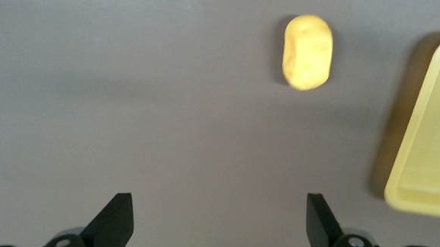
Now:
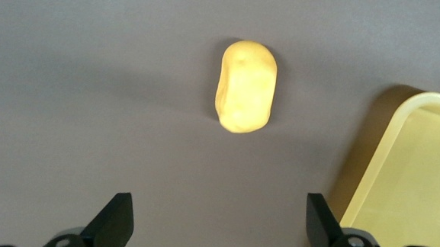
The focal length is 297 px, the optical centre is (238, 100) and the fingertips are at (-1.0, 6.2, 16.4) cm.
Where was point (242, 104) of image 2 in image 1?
[308, 65]
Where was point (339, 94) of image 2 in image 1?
[383, 48]
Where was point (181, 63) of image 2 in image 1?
[251, 41]
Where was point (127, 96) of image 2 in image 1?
[209, 76]
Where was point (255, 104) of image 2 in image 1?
[318, 63]
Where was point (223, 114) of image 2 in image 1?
[294, 75]
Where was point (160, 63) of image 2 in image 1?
[234, 45]
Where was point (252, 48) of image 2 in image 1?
[310, 19]
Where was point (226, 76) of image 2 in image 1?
[292, 45]
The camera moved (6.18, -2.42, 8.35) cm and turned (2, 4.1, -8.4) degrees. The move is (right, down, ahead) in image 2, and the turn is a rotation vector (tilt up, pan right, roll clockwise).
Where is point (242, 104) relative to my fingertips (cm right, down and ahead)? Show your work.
Match in image 1: (308, 65)
Lens distortion: small
With the camera's turn undone = (308, 65) rotated by (-2, -4.1, 8.4) degrees = (289, 85)
Parallax in x = 289 - 242 = 47 px
Pixels from centre = 289 - 238 = 51 px
Depth = (focal length × move right - pixels from centre × move ahead) / parallax = (297 × 6.18 - 51 × 8.35) / 47 = (1835.46 - 425.85) / 47 = 1409.61 / 47 = 30.0 cm
Right of the camera = (x - centre x) × depth / focal length = (242 - 238) × 30.0 / 297 = 0.4 cm
Down from the camera = (y - centre y) × depth / focal length = (104 - 100) × 30.0 / 297 = 0.4 cm
Offset = (right, down, depth) - fingertips = (0.4, 0.4, 30.0) - (-1.0, 6.2, 16.4) = (1.4, -5.8, 13.6) cm
Between the fingers? no
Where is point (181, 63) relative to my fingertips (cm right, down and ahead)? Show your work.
Match in image 1: (251, 41)
Lens distortion: small
With the camera's turn undone = (251, 41) rotated by (-2, -4.1, 8.4) degrees = (237, 53)
Parallax in x = 237 - 181 = 56 px
Pixels from centre = 237 - 238 = -1 px
Depth = (focal length × move right - pixels from centre × move ahead) / parallax = (297 × 6.18 - (-1) × 8.35) / 56 = (1835.46 - (-8.35)) / 56 = 1843.81 / 56 = 32.9 cm
Right of the camera = (x - centre x) × depth / focal length = (181 - 238) × 32.9 / 297 = -6.3 cm
Down from the camera = (y - centre y) × depth / focal length = (63 - 100) × 32.9 / 297 = -4.1 cm
Offset = (right, down, depth) - fingertips = (-6.3, -4.1, 32.9) - (-1.0, 6.2, 16.4) = (-5.3, -10.3, 16.5) cm
Between the fingers? no
